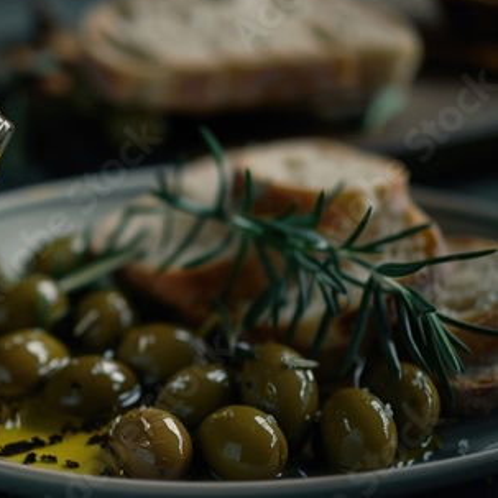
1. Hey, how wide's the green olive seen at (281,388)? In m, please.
Roughly 0.017 metres.
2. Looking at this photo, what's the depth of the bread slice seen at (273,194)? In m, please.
Roughly 0.541 metres.
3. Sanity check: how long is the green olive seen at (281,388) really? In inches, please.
Roughly 1.0 inches.
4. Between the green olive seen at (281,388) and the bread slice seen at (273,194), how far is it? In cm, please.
Roughly 9.9 centimetres.
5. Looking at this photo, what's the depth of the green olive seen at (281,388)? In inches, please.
Roughly 17.9 inches.
